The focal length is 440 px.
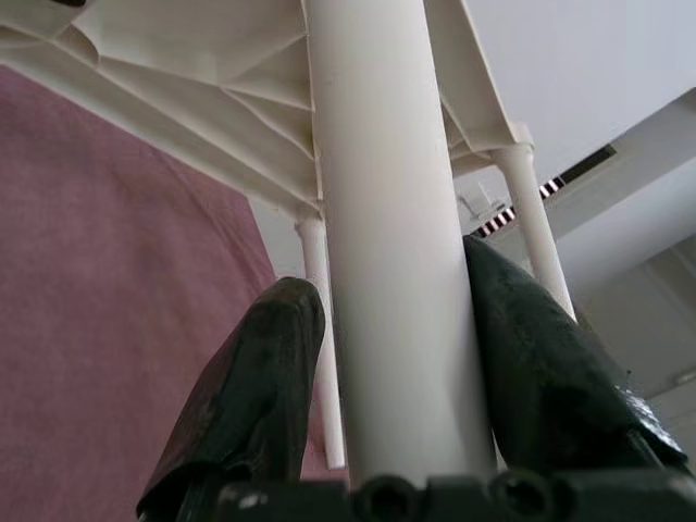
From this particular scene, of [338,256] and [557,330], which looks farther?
[338,256]

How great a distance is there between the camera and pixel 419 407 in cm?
7.4

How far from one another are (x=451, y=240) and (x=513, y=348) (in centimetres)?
2.7

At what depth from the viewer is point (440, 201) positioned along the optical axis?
0.089 m

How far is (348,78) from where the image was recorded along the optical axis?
9.5 centimetres

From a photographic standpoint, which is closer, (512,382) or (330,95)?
(512,382)

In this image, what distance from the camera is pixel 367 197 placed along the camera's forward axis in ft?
0.287

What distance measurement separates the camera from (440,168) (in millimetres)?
94

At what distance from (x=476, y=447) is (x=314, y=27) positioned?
0.311 ft

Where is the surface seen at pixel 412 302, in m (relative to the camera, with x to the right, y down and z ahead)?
(0.012, 0.008, 0.079)

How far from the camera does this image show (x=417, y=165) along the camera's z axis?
0.089m

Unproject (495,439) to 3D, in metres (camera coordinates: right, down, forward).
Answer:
(0.025, 0.031, 0.074)

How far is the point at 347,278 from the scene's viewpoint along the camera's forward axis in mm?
87

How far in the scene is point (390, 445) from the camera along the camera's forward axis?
0.073 m

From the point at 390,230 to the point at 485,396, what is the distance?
34 mm

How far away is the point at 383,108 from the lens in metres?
0.092

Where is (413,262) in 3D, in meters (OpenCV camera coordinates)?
(0.012, 0.001, 0.082)

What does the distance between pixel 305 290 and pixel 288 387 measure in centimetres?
2.5

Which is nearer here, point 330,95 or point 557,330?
point 557,330

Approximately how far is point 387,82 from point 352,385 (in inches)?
2.47

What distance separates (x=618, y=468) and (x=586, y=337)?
19 mm
